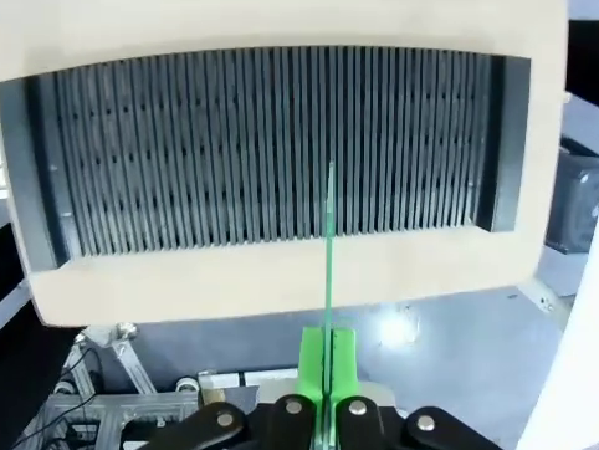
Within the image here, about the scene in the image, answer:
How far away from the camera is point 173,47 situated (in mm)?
360

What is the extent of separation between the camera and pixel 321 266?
1.500ft

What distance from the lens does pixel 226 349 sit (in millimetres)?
1531

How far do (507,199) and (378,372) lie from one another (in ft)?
4.721

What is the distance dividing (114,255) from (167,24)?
8.91 inches

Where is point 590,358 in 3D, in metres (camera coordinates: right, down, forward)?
(0.492, 0.225, 0.615)

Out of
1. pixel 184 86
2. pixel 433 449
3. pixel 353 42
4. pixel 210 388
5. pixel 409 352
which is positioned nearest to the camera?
pixel 433 449

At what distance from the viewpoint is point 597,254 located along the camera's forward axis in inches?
20.94

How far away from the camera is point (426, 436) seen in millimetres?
92

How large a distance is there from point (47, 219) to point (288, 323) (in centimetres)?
123.8

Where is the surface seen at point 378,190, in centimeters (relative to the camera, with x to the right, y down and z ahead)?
(7.4, -3.2, 41.4)

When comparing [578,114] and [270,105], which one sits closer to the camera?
[270,105]

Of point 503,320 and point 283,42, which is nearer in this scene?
point 283,42

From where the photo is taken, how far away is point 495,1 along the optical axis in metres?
0.379

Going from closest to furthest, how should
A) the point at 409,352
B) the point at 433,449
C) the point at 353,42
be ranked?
the point at 433,449 < the point at 353,42 < the point at 409,352

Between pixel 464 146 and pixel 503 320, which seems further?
pixel 503 320

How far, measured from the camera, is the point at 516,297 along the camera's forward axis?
168.9cm

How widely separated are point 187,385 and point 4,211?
0.882 meters

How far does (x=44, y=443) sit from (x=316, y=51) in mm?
1643

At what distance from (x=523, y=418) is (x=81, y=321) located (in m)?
2.324

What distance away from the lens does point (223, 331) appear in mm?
1499

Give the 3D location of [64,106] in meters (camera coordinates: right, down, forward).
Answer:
(-0.205, -0.103, 0.341)

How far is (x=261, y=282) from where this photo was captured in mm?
454
